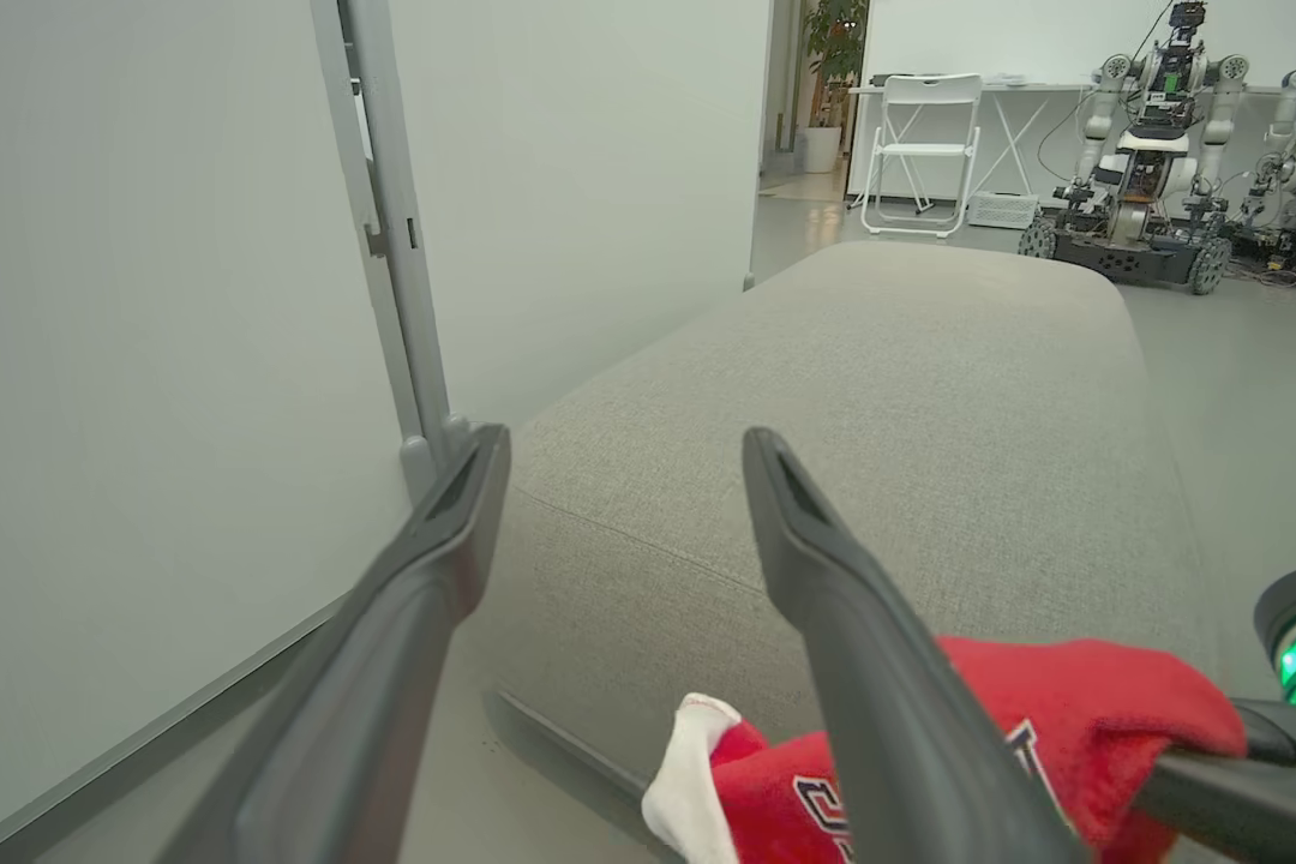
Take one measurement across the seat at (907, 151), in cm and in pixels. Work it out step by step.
True span: about 53.2 cm
Endpoints: (871, 146), (973, 161)
Span in the image = sqrt((973 - 871)^2 + (161 - 146)^2) = 103 px
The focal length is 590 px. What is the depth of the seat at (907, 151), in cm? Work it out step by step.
Depth = focal length * true span / span in the image = 590 * 53.2 / 103 = 304.7 cm
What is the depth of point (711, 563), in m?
0.38
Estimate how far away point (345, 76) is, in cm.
55.4
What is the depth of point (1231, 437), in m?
1.17
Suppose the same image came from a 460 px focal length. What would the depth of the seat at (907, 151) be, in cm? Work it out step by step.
Depth = focal length * true span / span in the image = 460 * 53.2 / 103 = 237.6 cm
